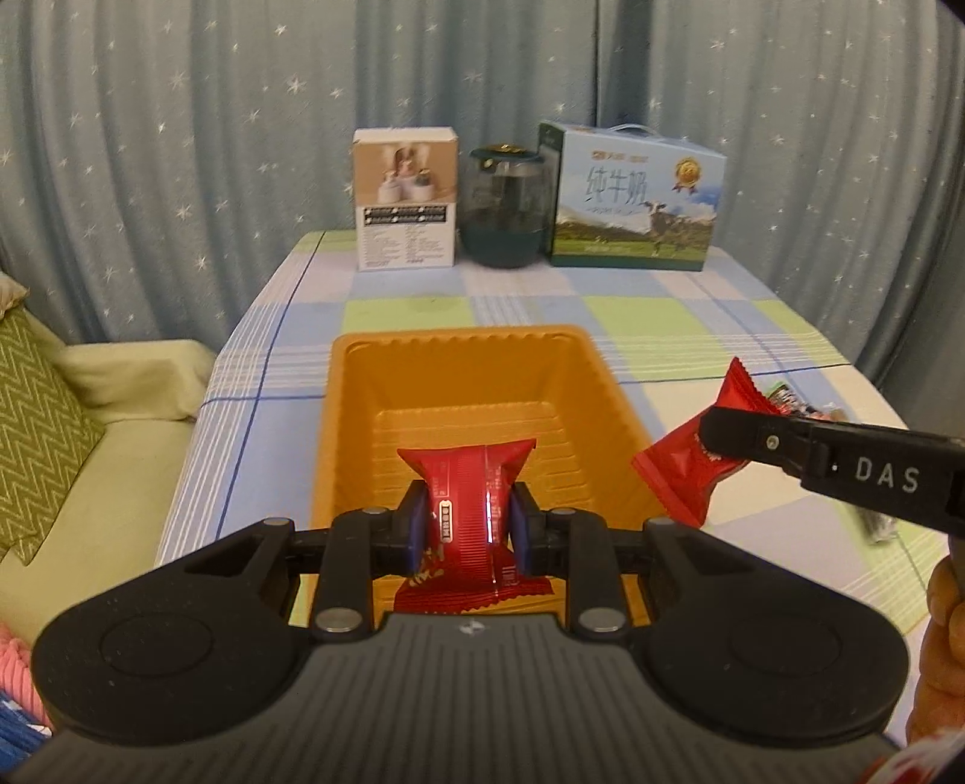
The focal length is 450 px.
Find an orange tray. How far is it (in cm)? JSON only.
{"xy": [490, 385], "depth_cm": 39.5}
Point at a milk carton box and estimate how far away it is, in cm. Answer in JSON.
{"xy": [634, 197], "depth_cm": 58.9}
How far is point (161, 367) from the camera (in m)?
0.742
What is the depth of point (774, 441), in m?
0.131
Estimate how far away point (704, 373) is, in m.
0.456
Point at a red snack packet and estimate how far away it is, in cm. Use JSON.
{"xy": [467, 570], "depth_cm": 12.5}
